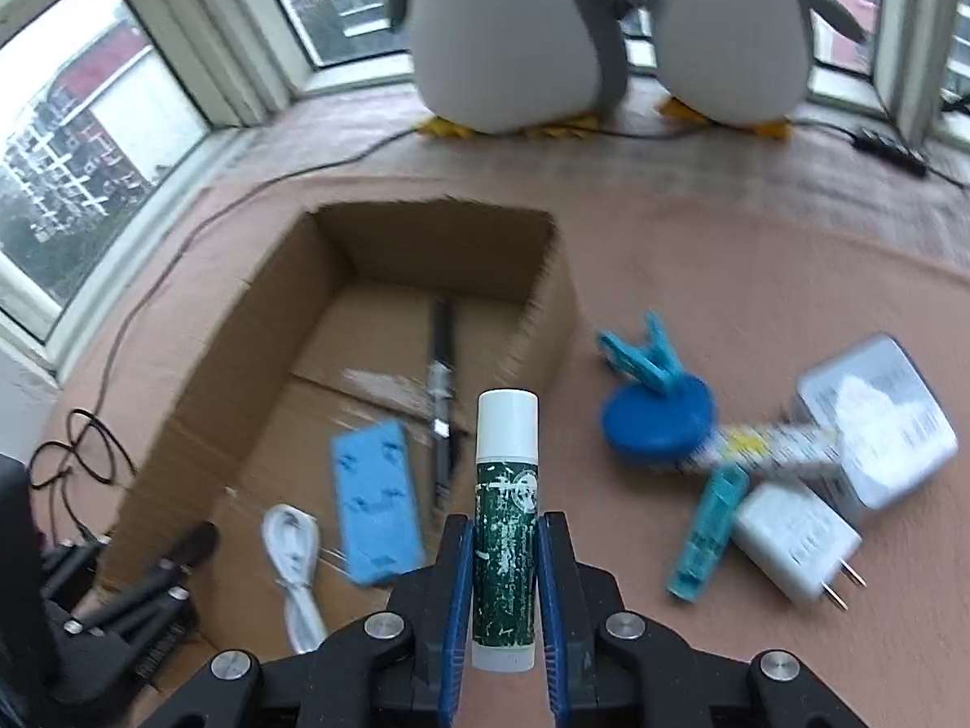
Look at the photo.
**Which edge should a side-to-side scan start from, left or right, if the green-and-white tube is meant to come ahead of the white plug adapter?**
Left

**If you stood facing the lens, would the white plug adapter be on your right compared to the blue clip?**
No

**For an observer way out past the green-and-white tube and the blue clip, facing the camera, which would be the background object, the blue clip or the green-and-white tube?**
The green-and-white tube

**With only the camera's flash lighting them and equally reflective surfaces, which should I tell someone will look dimmer, the blue clip or the green-and-white tube?**
The blue clip

